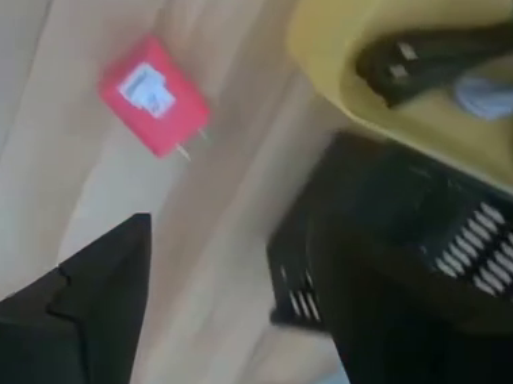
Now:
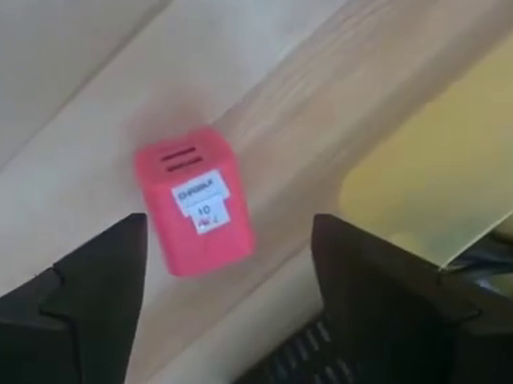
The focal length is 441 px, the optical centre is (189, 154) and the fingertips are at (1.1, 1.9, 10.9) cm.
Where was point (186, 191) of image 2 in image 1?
[129, 87]
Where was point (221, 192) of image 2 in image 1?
[158, 79]
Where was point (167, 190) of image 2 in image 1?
[117, 91]
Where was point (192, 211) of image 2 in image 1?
[143, 102]
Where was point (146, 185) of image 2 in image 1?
[102, 93]
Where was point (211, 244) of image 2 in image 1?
[171, 123]
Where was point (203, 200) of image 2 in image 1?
[148, 90]
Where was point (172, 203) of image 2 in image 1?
[124, 101]
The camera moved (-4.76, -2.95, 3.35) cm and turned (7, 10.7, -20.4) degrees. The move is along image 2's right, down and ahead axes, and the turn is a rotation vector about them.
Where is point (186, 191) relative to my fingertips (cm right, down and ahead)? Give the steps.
In image 1: (129, 87)
Lens distortion: small
Without the rotation = (129, 87) rotated by (-7, -10.7, 20.4) degrees = (64, 107)
Parallax in x = 64 - 186 = -122 px
Pixels from centre = 64 - 189 = -125 px
Depth = (focal length * move right - pixels from centre * move ahead) / parallax = (441 * (-4.76) - (-125) * 3.35) / (-122) = (-2099.16 - (-418.75)) / (-122) = -1680.41 / (-122) = 13.8 cm
Right of the camera = (x - centre x) * depth / focal length = (186 - 189) * 13.8 / 441 = -0.1 cm
Down from the camera = (y - centre y) * depth / focal length = (191 - 154) * 13.8 / 441 = 1.2 cm
From the fingertips = (right, down, depth) - fingertips = (-0.1, 1.2, 13.8) - (1.1, 1.9, 10.9) = (-1.2, -0.7, 2.9) cm
If I closed now, would that point be between the fingertips? no
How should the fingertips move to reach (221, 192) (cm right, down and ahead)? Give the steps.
In image 1: (158, 79)
Lens distortion: small
Without the rotation = (158, 79) rotated by (-7, -10.7, 20.4) degrees = (95, 111)
Parallax in x = 95 - 221 = -126 px
Pixels from centre = 95 - 189 = -94 px
Depth = (focal length * move right - pixels from centre * move ahead) / parallax = (441 * (-4.76) - (-94) * 3.35) / (-126) = (-2099.16 - (-314.9)) / (-126) = -1784.26 / (-126) = 14.2 cm
Right of the camera = (x - centre x) * depth / focal length = (221 - 189) * 14.2 / 441 = 1.0 cm
Down from the camera = (y - centre y) * depth / focal length = (192 - 154) * 14.2 / 441 = 1.2 cm
From the fingertips = (right, down, depth) - fingertips = (1.0, 1.2, 14.2) - (1.1, 1.9, 10.9) = (-0.1, -0.7, 3.3) cm
If I closed now, would that point be between the fingertips? no
